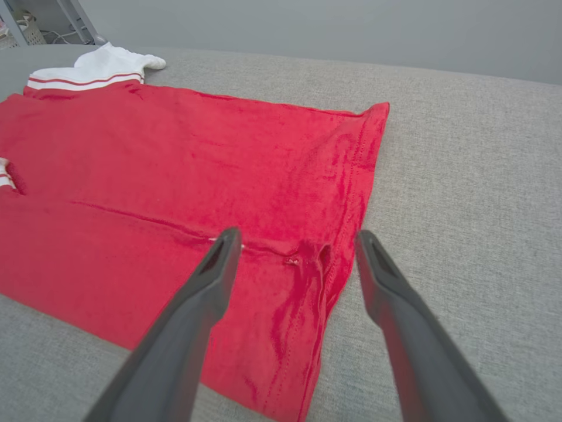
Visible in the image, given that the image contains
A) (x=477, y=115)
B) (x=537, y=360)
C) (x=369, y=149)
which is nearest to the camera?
(x=537, y=360)

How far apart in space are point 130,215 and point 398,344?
221 millimetres

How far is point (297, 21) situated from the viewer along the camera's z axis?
1.713 ft

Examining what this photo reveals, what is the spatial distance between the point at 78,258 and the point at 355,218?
0.209 meters

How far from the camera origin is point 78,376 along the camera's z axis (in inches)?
7.07

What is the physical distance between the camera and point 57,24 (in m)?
1.479

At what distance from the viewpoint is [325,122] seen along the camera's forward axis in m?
0.262

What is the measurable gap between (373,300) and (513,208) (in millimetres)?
187

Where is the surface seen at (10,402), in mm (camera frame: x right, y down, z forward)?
(-177, 125, 180)

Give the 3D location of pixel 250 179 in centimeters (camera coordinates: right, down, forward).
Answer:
(-2.5, -2.6, 23.7)

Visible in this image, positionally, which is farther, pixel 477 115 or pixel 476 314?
pixel 477 115

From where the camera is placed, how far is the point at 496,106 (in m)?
0.270

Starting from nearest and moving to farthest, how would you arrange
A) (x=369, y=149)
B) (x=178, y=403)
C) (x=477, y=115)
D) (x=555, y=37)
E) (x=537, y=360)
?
(x=178, y=403)
(x=537, y=360)
(x=369, y=149)
(x=477, y=115)
(x=555, y=37)

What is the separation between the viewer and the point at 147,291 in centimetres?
19.8

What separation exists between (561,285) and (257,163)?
0.746ft

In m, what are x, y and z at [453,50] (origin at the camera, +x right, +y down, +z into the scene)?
(0.285, -0.265, 0.463)

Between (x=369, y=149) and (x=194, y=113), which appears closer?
(x=369, y=149)

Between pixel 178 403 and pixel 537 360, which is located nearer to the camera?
pixel 178 403

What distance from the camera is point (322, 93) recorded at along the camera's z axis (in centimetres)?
30.0

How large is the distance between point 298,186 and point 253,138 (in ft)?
0.233

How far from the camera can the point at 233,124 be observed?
0.275m

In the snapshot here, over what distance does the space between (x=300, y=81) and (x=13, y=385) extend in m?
0.353

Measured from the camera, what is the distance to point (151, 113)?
0.299m
